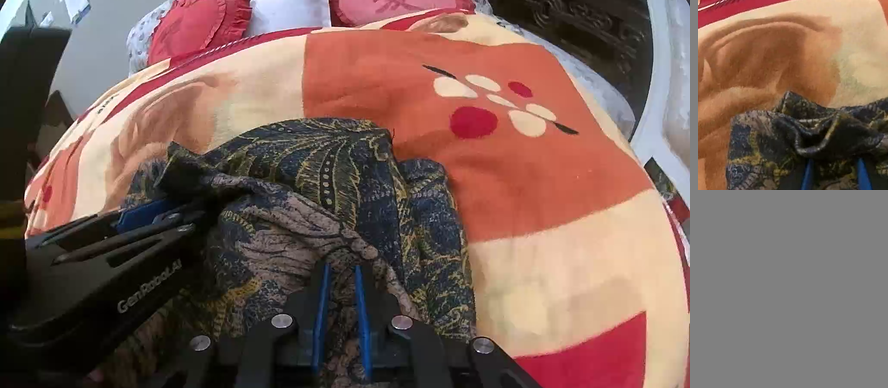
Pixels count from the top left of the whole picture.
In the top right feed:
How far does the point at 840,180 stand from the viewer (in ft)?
0.326

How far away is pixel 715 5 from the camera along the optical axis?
0.905 feet

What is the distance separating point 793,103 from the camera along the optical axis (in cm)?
11.7

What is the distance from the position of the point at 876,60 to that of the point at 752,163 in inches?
4.60

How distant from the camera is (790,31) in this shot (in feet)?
0.471

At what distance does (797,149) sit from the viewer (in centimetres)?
10.1

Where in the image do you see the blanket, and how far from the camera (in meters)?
[778, 60], 0.135 meters

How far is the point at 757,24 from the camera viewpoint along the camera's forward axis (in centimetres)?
16.0

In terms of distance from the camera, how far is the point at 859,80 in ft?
0.418

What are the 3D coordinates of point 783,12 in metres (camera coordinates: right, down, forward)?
(-0.012, -0.077, 0.170)

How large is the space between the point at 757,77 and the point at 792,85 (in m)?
0.027

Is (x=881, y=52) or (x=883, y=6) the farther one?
(x=883, y=6)

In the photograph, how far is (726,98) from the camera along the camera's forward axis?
136mm

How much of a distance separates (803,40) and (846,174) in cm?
9.6

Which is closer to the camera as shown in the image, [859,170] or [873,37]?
[859,170]

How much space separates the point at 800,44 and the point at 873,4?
4.13 inches

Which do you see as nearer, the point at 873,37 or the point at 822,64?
the point at 822,64

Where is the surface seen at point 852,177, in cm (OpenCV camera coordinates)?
(3.3, 4.8, 10.0)
